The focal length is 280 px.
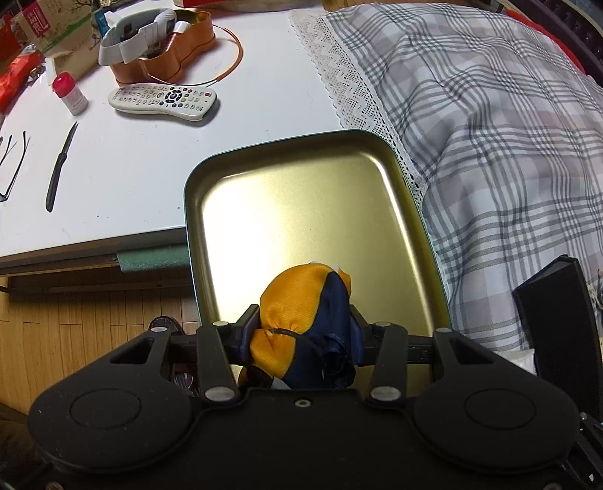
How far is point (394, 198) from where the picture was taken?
26.7 centimetres

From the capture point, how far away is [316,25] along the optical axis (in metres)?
0.37

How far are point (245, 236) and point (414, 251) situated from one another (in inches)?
6.28

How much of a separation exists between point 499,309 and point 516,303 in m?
0.02

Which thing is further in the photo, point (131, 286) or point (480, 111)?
point (131, 286)

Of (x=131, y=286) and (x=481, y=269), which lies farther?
(x=131, y=286)

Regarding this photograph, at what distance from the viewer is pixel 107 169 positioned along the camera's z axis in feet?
0.94

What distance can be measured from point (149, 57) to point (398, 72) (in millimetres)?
329

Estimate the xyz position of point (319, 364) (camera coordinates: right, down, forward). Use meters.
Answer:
(0.006, 0.047, 0.105)

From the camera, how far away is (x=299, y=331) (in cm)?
10.9

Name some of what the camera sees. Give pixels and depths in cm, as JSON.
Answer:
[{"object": "orange-and-navy pouch", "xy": [305, 301], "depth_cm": 11.9}, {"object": "plaid-covered bed", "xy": [490, 150], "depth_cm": 21.8}]

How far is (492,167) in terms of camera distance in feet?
0.71

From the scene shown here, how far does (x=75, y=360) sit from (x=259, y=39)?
777 millimetres

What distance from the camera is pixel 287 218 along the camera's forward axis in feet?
0.86

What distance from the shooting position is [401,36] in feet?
0.94

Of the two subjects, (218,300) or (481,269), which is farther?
(218,300)

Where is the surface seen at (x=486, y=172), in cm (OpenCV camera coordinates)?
(17.0, -7.0, 21.7)

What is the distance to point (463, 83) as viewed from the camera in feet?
0.78
